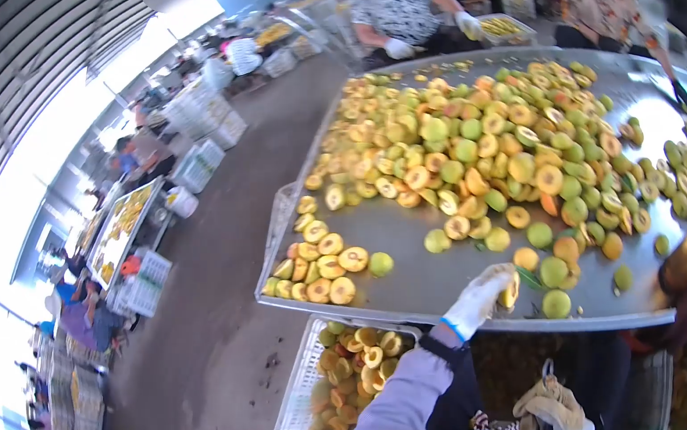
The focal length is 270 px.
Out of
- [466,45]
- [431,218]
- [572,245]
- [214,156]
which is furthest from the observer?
[214,156]

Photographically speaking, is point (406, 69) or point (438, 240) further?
point (406, 69)

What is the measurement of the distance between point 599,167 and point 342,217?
0.744m

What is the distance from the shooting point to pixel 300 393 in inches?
28.84

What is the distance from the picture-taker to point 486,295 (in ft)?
1.134

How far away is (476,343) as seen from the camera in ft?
2.257

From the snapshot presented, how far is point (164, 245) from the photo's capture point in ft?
7.676

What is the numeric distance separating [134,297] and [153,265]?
12.78 inches

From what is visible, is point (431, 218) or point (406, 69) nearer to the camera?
point (431, 218)

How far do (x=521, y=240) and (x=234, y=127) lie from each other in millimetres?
2851

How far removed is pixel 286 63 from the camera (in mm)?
3490

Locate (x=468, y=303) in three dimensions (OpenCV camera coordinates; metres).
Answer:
(0.183, 0.127, 0.355)

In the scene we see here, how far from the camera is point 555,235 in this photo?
0.461m

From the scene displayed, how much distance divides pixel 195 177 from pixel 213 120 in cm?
63.3

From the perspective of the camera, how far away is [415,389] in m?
0.302

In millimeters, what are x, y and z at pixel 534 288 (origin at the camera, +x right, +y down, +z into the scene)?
(397, 144, 449)

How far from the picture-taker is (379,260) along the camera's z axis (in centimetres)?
62.8

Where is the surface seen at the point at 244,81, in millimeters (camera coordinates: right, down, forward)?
(-1750, -2403, 4235)

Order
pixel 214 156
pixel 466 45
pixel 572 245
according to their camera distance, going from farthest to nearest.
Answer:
1. pixel 214 156
2. pixel 466 45
3. pixel 572 245

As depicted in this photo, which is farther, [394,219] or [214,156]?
[214,156]

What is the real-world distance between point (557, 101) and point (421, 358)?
767 mm

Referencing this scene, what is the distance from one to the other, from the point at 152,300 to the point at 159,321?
0.712ft

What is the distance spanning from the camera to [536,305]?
0.427 metres
